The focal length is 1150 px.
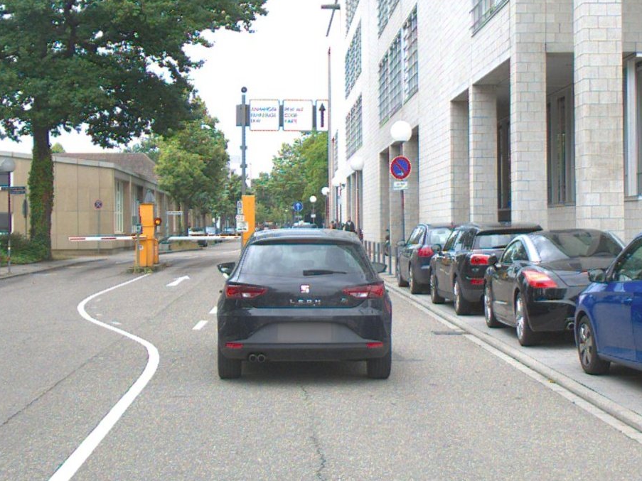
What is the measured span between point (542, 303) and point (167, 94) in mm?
38437

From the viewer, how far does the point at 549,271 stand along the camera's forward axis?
45.4 ft

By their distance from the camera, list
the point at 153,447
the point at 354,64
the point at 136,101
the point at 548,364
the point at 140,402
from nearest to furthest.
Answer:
the point at 153,447, the point at 140,402, the point at 548,364, the point at 136,101, the point at 354,64

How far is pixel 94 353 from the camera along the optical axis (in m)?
13.6

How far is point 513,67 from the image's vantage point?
2467 cm

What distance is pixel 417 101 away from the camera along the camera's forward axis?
41.6m

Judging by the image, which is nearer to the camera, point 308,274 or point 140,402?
point 140,402

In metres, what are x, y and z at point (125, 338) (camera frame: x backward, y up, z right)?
(-15.52, -1.26, -2.63)

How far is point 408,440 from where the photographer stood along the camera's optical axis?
8.20 m

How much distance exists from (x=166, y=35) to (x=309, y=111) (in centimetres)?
935

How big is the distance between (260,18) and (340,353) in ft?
136

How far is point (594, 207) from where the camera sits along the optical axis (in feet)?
62.2

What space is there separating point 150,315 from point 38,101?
26.7 meters

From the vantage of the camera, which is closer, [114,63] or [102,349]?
[102,349]

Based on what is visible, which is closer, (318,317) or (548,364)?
(318,317)

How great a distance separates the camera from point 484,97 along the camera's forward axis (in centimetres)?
2985

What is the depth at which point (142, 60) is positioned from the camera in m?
47.5

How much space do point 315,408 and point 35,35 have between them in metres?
37.9

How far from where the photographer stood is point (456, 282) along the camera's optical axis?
19.2 metres

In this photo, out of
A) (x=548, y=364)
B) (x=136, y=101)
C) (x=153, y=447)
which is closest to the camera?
(x=153, y=447)

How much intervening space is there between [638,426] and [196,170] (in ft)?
229

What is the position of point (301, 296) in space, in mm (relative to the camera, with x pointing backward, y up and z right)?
(-10547, -493, -173)

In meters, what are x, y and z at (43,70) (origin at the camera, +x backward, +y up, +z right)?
(-44.70, 6.29, -10.77)
